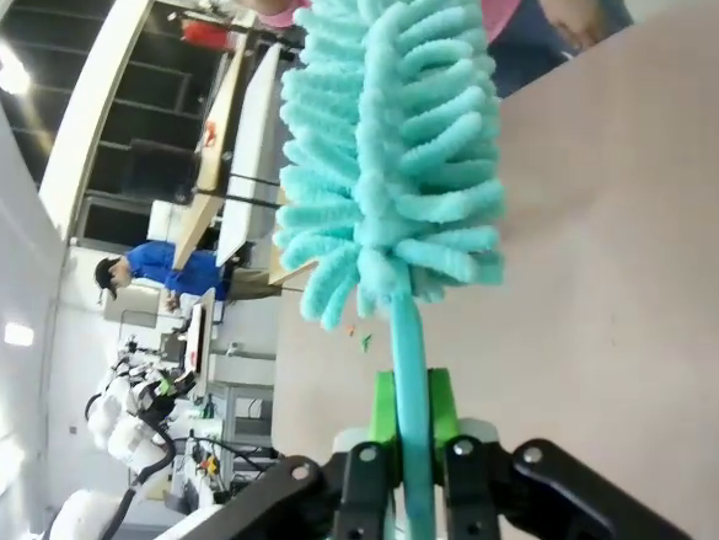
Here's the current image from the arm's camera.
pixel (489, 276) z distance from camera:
0.12 metres
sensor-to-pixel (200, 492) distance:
2.30 metres
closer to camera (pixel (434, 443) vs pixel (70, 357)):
Pixel (434, 443)
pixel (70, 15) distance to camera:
4.46 metres
